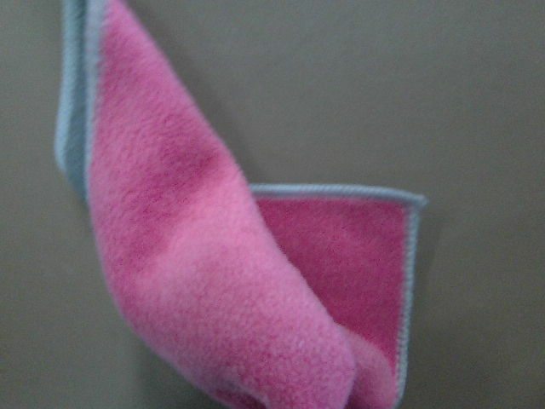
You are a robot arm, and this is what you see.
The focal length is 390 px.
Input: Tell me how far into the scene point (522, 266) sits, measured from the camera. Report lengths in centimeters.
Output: about 18.5 cm
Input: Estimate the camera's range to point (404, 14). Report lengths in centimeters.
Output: about 15.3 cm
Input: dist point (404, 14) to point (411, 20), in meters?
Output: about 0.004 m
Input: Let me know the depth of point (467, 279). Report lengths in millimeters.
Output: about 188 mm
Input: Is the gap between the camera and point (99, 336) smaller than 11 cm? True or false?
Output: false
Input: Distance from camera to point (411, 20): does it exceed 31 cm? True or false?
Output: false
